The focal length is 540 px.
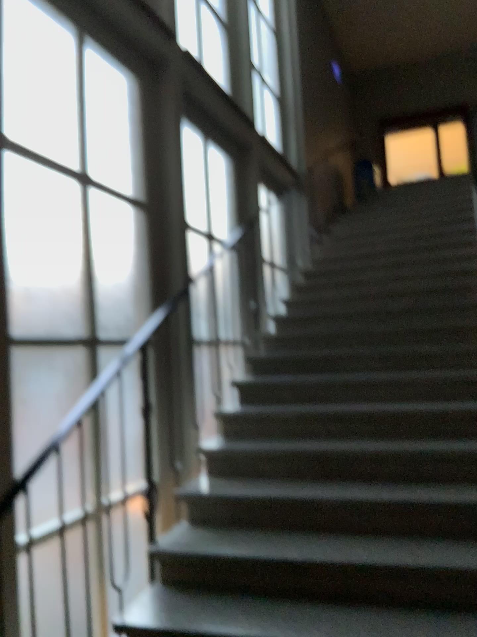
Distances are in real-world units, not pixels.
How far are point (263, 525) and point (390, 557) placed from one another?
62 cm

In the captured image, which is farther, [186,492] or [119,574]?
[186,492]

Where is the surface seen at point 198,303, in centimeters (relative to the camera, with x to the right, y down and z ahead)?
(-31, -6, 437)

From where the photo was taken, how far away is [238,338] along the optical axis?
13.3 feet

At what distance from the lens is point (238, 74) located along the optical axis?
4.77 metres

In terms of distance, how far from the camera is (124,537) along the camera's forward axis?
2318mm

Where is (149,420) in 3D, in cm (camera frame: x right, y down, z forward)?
(-56, 69, 342)

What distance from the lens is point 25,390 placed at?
213 centimetres

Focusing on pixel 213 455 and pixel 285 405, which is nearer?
pixel 213 455

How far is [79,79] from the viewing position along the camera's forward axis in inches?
116

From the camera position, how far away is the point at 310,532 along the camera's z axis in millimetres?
2426

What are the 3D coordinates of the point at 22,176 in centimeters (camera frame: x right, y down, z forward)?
(-88, -55, 223)

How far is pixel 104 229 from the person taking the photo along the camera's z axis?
10.3 feet

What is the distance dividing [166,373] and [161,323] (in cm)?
55

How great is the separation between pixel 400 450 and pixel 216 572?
1.15 m

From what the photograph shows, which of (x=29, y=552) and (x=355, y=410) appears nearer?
(x=29, y=552)

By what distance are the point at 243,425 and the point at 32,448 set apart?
1469mm

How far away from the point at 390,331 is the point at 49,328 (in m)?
2.39

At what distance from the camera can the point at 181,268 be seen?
139 inches

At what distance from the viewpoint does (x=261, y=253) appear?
4820mm

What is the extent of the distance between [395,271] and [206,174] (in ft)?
6.07

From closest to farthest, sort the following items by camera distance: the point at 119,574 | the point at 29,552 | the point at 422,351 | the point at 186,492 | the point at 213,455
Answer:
the point at 29,552 < the point at 119,574 < the point at 186,492 < the point at 213,455 < the point at 422,351

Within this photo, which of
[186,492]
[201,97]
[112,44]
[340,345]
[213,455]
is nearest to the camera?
[186,492]
